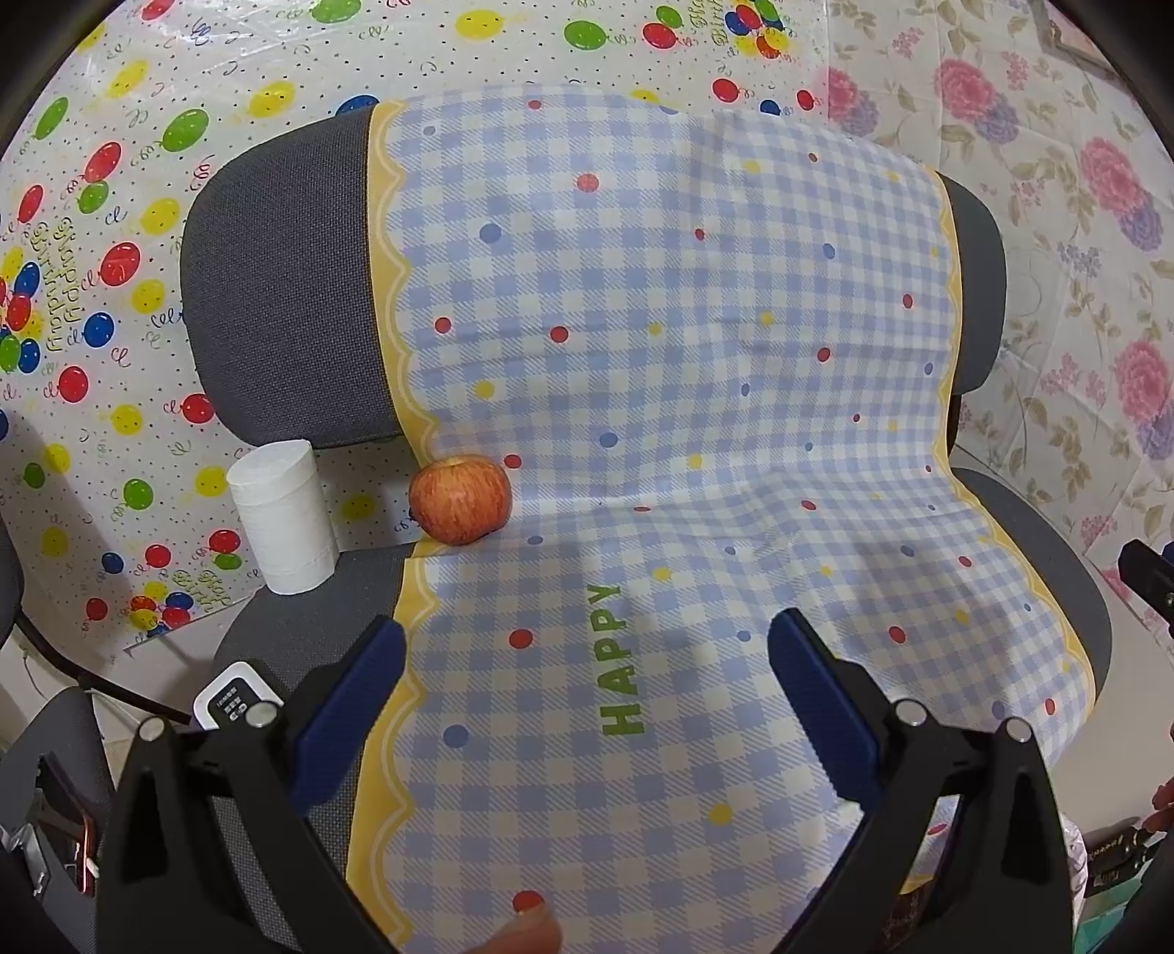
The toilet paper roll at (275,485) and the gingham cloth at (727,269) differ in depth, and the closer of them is the toilet paper roll.
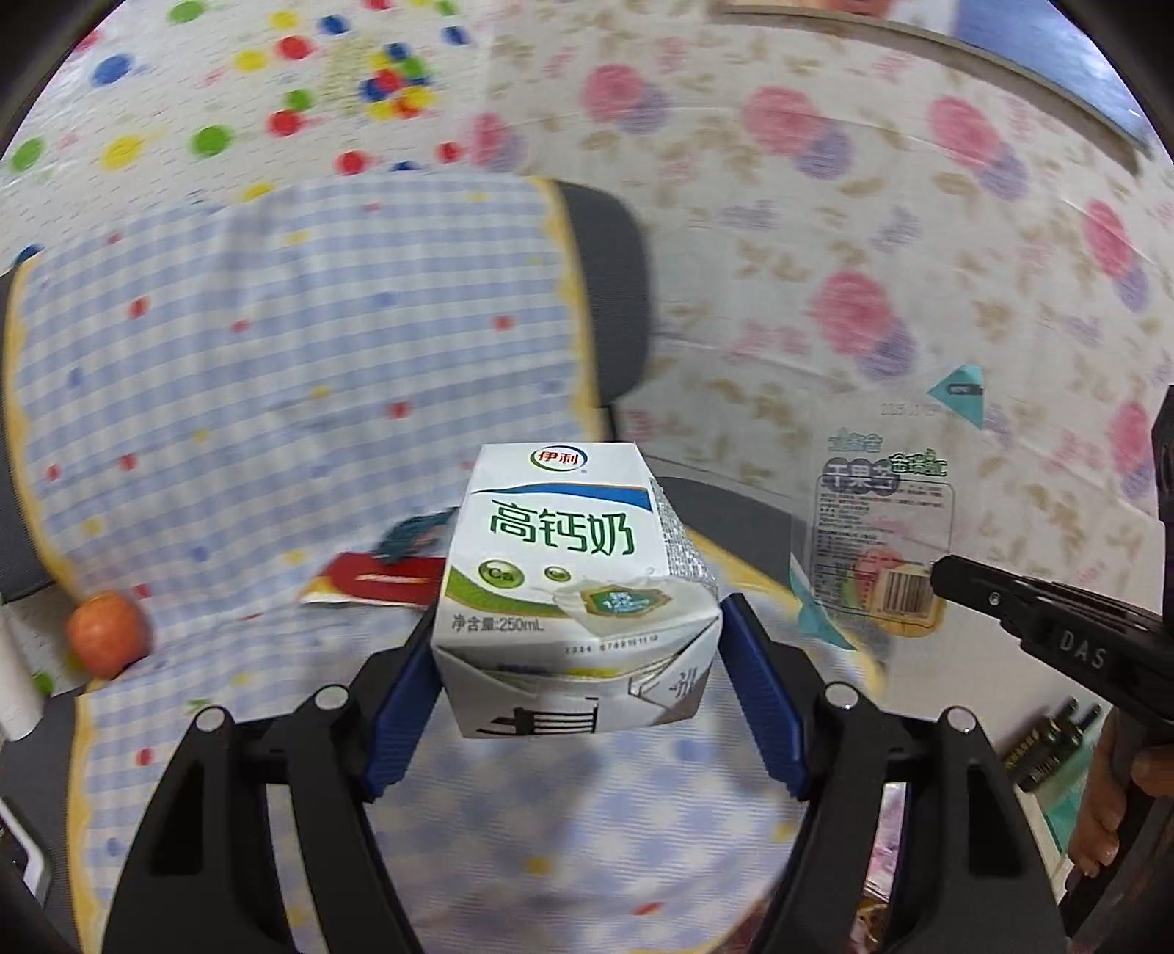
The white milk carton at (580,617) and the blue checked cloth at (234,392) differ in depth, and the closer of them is the white milk carton.
